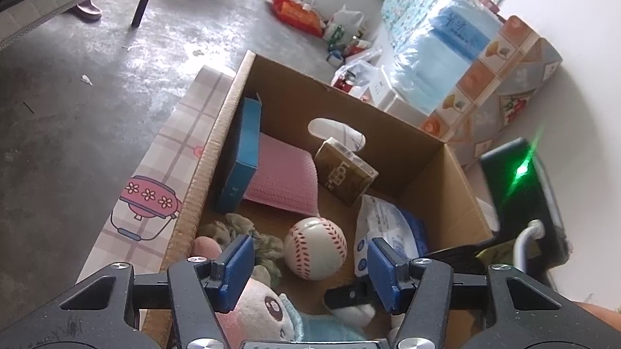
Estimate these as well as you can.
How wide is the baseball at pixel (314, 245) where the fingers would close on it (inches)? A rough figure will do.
2 inches, roughly.
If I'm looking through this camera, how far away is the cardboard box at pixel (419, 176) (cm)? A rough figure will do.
I'd say 47 centimeters.
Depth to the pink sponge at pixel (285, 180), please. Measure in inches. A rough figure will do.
It's 15 inches away.
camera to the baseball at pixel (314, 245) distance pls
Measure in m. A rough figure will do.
I'd estimate 0.29 meters.
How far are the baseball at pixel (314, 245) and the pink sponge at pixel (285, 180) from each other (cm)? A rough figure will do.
roughly 10 centimeters
